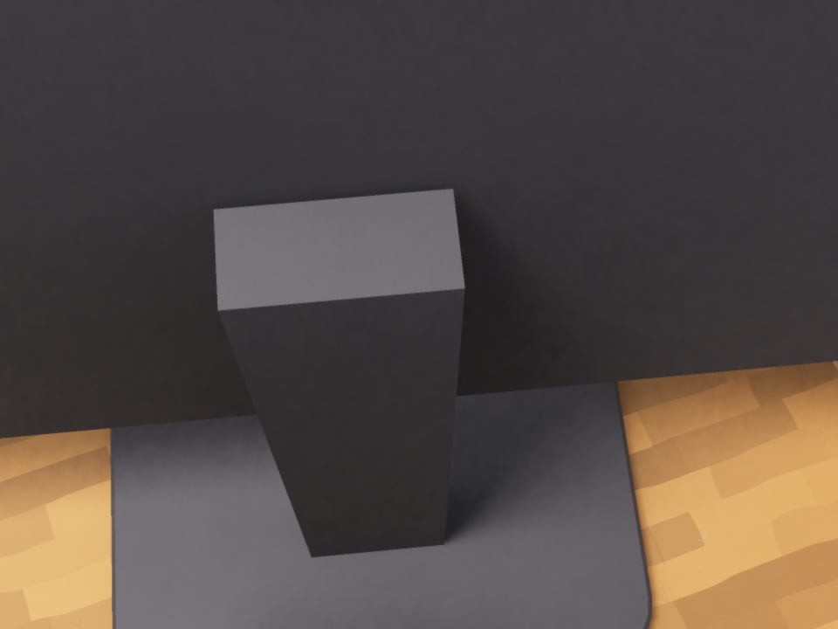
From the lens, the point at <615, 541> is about 21.4 inches away.
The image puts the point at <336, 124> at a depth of 10.7 inches.
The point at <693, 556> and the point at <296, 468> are 8.4 inches apart.
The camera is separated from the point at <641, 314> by 15.5 inches.
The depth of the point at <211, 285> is 13.5 inches.
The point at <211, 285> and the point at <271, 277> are 2.1 inches apart.
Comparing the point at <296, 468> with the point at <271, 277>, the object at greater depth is the point at <296, 468>.
